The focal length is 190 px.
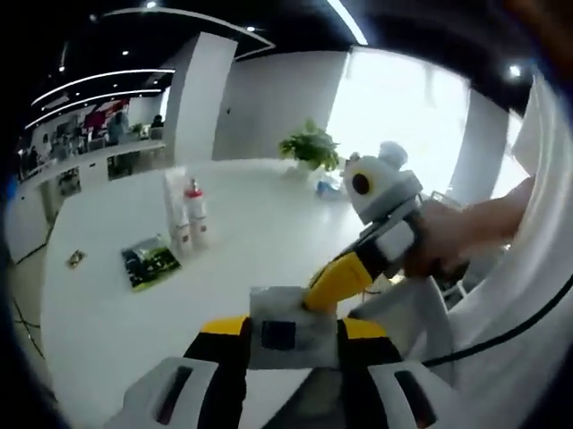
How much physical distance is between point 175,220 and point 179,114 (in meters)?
2.474

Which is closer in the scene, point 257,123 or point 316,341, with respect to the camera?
point 316,341

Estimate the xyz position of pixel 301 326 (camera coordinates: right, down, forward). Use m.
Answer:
(0.004, 0.062, 0.114)

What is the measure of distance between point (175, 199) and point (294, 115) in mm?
2642

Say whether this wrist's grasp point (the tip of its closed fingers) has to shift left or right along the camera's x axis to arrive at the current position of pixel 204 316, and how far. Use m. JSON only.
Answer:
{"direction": "left", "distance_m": 0.146}

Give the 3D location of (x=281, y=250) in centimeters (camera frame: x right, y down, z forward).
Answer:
(-3.4, 4.4, 47.3)

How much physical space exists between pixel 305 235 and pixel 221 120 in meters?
3.579

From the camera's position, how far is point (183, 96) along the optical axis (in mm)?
1662

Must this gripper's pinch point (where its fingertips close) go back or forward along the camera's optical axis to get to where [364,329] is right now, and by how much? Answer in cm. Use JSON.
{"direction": "back", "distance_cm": 3.4}

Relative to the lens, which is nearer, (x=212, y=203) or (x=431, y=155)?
(x=212, y=203)

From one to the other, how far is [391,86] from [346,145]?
3.521ft

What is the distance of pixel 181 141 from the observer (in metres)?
2.031

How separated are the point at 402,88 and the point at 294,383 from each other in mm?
2739

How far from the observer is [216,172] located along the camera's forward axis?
0.955 metres

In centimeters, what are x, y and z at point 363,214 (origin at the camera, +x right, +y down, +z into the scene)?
(7.6, -2.0, 19.9)

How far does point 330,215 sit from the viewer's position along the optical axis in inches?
29.14

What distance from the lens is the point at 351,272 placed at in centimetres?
12.0

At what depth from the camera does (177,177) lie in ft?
1.032

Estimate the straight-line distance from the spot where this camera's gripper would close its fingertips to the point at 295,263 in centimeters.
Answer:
31.8

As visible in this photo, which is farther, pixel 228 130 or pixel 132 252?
pixel 228 130

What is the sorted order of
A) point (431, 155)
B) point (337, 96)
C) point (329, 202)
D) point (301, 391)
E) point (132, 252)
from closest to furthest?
point (301, 391), point (132, 252), point (329, 202), point (431, 155), point (337, 96)

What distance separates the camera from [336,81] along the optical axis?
1.907 metres

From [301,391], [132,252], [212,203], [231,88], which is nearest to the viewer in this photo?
[301,391]

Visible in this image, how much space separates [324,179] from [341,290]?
0.979 metres

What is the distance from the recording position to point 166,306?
9.96 inches

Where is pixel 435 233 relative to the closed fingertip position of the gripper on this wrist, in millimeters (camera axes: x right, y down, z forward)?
(132, -50, 16)

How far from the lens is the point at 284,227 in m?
0.579
